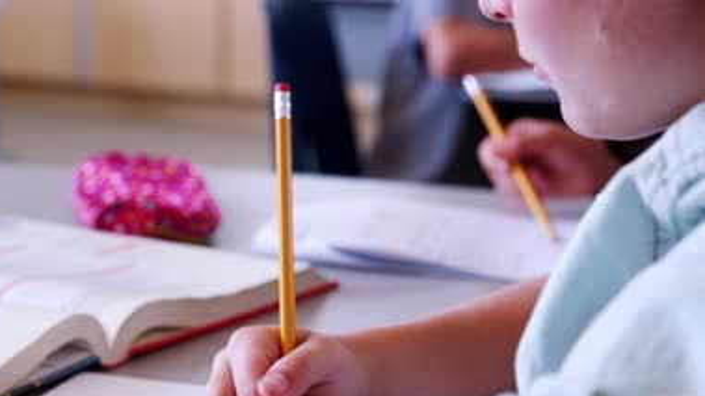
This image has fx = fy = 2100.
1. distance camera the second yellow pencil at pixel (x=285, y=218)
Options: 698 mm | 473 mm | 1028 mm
1028 mm
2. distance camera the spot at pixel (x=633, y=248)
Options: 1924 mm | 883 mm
883 mm
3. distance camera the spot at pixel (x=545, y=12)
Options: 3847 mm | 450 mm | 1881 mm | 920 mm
920 mm
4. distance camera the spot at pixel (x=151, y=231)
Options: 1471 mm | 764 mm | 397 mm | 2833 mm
1471 mm
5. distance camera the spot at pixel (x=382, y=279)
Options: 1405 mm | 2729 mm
1405 mm
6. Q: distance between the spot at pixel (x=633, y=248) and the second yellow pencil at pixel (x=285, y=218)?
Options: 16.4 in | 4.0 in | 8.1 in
8.1 in
